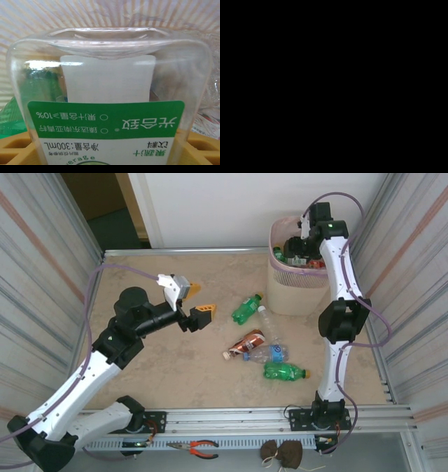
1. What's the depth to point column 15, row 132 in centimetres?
11.8
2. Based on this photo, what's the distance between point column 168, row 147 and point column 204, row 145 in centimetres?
2.7
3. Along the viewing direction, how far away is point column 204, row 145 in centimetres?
7.0
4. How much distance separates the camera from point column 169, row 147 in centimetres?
5.9
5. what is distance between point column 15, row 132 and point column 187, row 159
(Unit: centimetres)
13.2
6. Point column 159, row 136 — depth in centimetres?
5.7
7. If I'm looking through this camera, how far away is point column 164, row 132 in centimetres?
5.7
